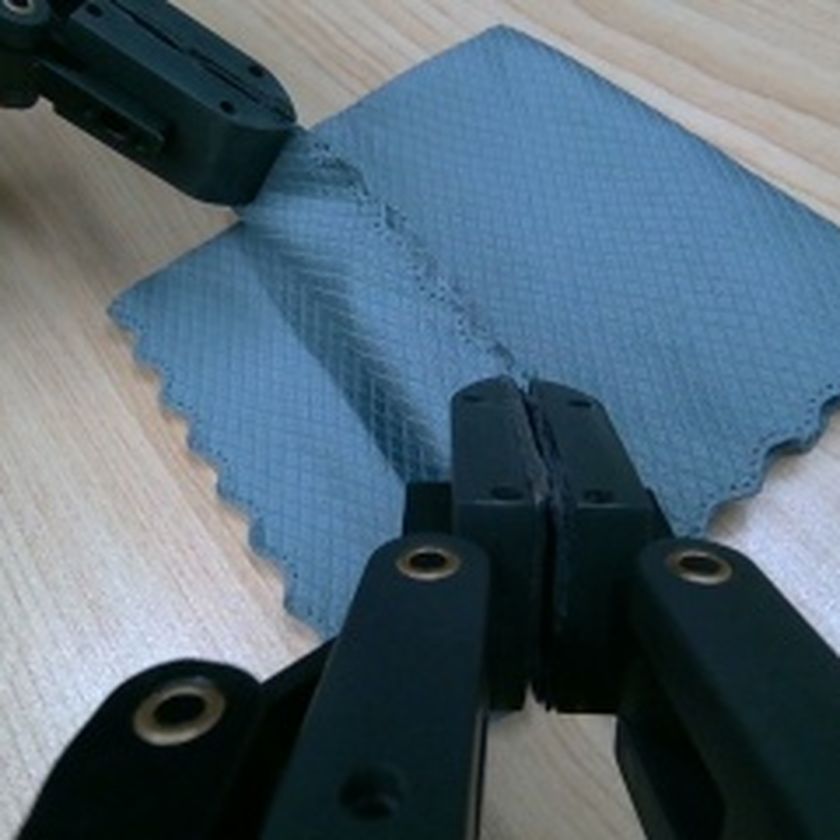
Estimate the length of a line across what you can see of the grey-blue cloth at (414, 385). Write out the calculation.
Real size ≈ 12.4 cm
Opposite edges: (228, 499), (755, 179)
Apparent size = √((755 - 228)² + (499 - 179)²) = 617 px
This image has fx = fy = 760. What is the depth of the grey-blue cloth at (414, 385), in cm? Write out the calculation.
Depth = focal length × real size / apparent size = 760 × 12.4 / 617 = 15.3 cm
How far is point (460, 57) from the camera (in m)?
0.188
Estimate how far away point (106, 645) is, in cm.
12.9
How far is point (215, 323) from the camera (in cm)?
16.2
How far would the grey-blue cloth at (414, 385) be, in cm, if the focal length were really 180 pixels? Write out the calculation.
Depth = focal length × real size / apparent size = 180 × 12.4 / 617 = 3.6 cm
